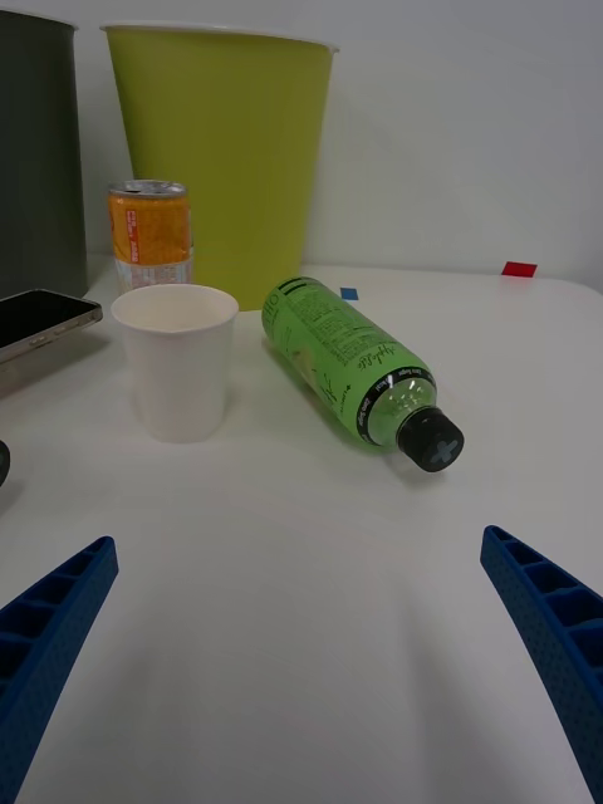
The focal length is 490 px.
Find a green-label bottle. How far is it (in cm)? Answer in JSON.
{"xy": [356, 361], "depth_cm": 29.6}
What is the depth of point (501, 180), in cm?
59.7
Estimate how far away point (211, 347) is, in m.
0.275
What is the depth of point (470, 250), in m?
0.646
